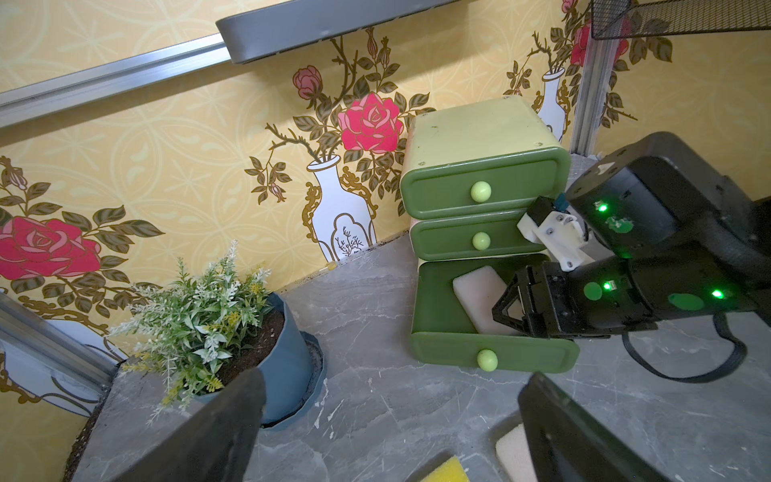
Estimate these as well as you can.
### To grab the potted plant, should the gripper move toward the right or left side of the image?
left

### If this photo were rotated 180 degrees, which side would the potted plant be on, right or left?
right

